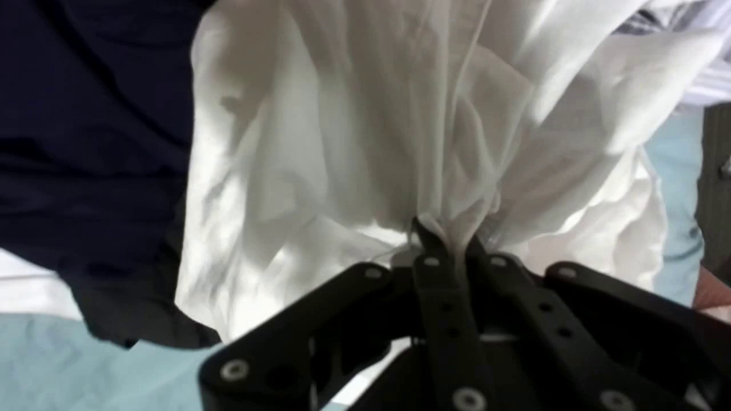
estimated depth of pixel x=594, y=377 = 7 cm
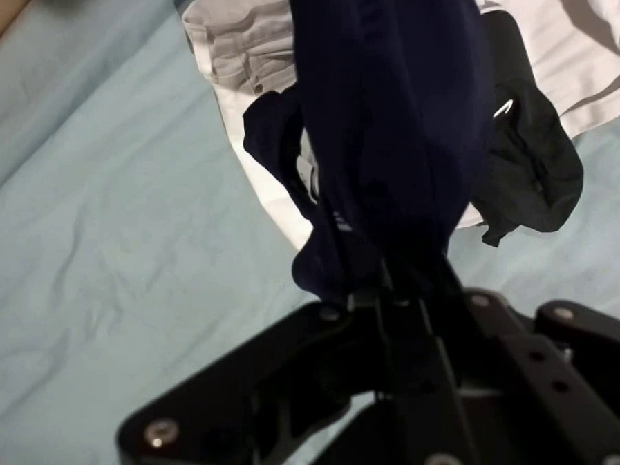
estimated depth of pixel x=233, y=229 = 65 cm
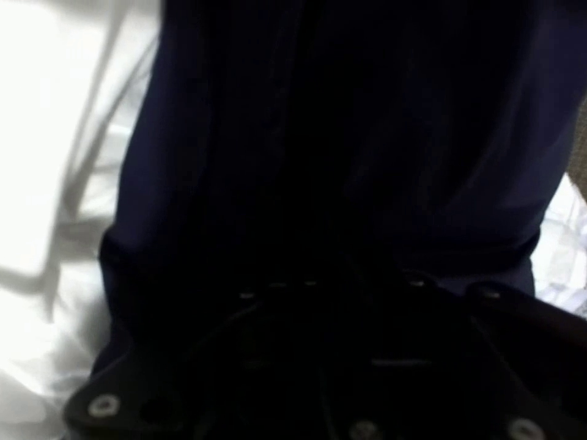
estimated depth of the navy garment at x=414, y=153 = 15 cm
